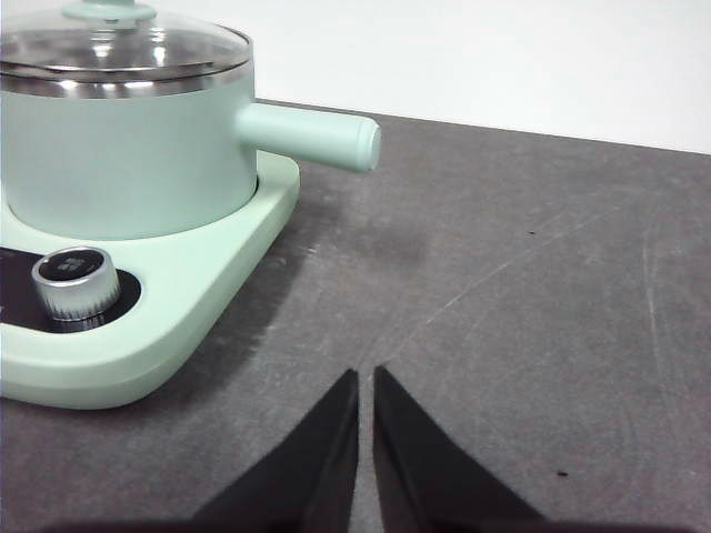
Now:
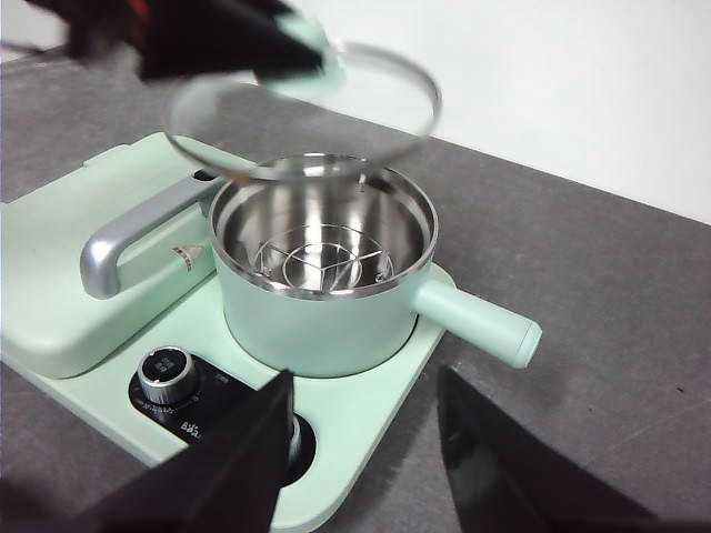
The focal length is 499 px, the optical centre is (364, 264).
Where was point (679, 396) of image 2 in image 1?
[532, 237]
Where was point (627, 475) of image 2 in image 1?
[500, 297]
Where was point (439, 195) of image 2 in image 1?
hidden
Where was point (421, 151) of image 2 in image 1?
hidden
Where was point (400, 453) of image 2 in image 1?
[262, 324]
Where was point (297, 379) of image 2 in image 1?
[112, 242]
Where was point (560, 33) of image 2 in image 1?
out of view
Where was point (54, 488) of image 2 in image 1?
out of view
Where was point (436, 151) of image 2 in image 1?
hidden
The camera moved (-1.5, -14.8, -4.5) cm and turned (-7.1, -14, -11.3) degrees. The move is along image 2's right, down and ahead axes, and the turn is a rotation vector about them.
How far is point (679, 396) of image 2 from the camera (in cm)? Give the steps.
Same point in image 1: (532, 237)
Lens distortion: small
Corrected for the turn = (532, 237) rotated by (7.1, 14, 11.3) degrees = (694, 218)
Disparity in y = 218 - 396 = -178 px
Pixels from centre = 218 - 264 = -46 px
Depth = (focal length * move down - pixels from centre * move ahead) / disparity = (499 * (-14.8) - (-46) * (-4.5)) / (-178) = (-7385.2 - 207) / (-178) = -7592.2 / (-178) = 42.7 cm
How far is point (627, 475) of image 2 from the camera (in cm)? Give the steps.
Same point in image 1: (500, 297)
Lens distortion: small
Corrected for the turn = (500, 297) rotated by (7.1, 14, 11.3) degrees = (638, 277)
Disparity in y = 277 - 475 = -198 px
Pixels from centre = 277 - 264 = 13 px
Depth = (focal length * move down - pixels from centre * move ahead) / disparity = (499 * (-14.8) - 13 * (-4.5)) / (-198) = (-7385.2 - (-58.5)) / (-198) = -7326.7 / (-198) = 37.0 cm
